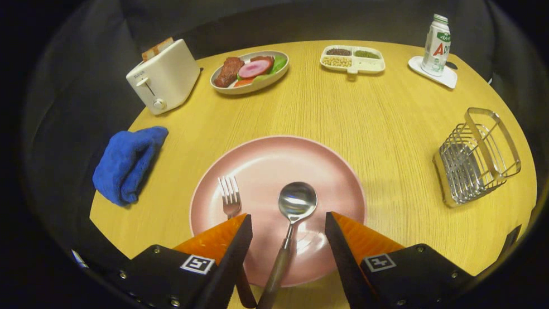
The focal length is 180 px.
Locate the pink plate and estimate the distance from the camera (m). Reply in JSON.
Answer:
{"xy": [264, 160], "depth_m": 0.238}

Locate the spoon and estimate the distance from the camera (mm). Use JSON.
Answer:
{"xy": [292, 216], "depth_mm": 189}

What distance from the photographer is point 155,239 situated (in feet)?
0.694

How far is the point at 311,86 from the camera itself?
33.8 centimetres

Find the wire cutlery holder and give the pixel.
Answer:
[478,155]

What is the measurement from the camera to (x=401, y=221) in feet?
0.528

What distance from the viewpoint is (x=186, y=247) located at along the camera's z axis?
0.295ft

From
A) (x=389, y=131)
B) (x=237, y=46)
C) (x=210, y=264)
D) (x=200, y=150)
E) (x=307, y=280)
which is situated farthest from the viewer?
(x=237, y=46)

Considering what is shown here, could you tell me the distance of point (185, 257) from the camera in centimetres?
7.2

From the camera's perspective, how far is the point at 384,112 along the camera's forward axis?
0.258 meters

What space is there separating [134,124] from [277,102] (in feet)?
1.461

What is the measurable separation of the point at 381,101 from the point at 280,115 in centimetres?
18.7

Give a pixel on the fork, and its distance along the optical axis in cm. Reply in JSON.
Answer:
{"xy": [230, 198], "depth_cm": 21.6}

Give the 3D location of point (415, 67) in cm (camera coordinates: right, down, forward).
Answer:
(35.6, -25.3, 30.9)

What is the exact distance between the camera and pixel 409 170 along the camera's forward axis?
192 millimetres

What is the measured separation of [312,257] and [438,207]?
0.172 meters

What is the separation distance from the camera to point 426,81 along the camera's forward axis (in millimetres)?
283

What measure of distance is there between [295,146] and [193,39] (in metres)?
0.730

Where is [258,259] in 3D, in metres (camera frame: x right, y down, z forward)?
(-0.021, 0.134, 0.171)

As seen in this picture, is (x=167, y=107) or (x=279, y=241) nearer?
(x=279, y=241)
